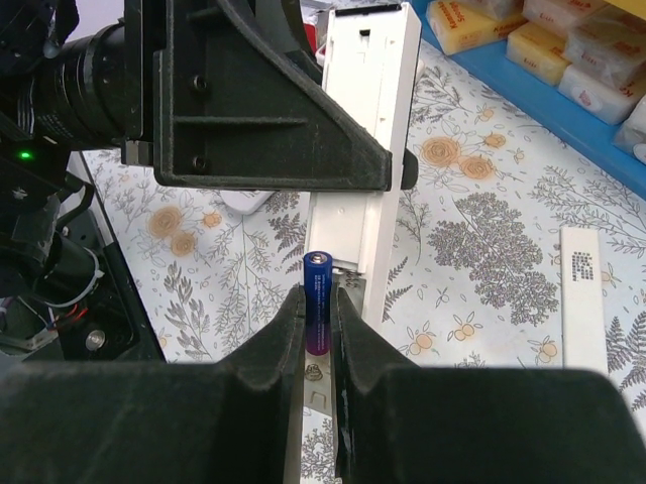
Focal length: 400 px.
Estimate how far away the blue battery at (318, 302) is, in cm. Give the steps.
Physical span ≈ 3.7 cm
Edges: (318, 251), (318, 355)
Span in the image = 355 - 251 = 104 px
Distance = focal length * physical span / span in the image = 400 * 3.7 / 104 = 14.2 cm
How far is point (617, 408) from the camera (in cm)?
3.2
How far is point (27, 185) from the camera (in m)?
0.225
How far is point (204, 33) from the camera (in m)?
0.150
